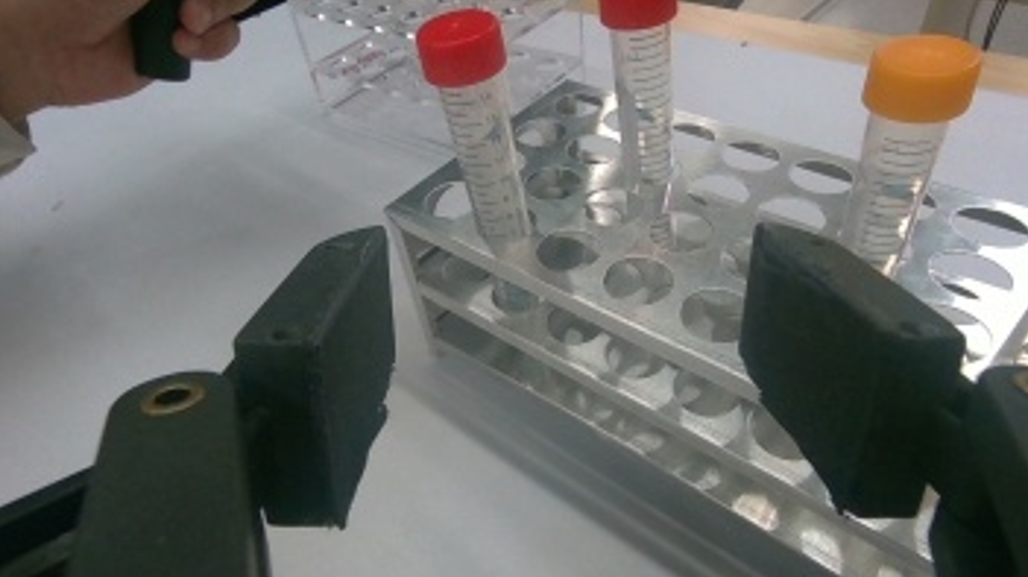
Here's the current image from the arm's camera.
> How far apart are the red screw cap at (461, 48) and the orange-capped tube at (924, 74) in real space, point to point? Roughly is fine.
4 inches
> Guess how far the orange-capped tube at (924, 74) is from the lens. Roughly is fine.
5 inches
